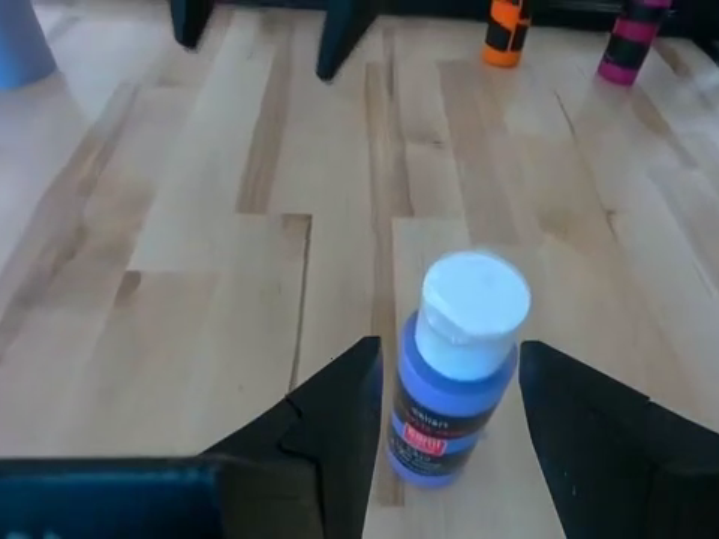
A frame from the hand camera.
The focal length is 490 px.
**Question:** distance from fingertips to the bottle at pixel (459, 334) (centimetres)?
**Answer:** 0.7

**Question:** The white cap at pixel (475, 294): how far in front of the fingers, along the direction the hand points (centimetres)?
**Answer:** 1.4

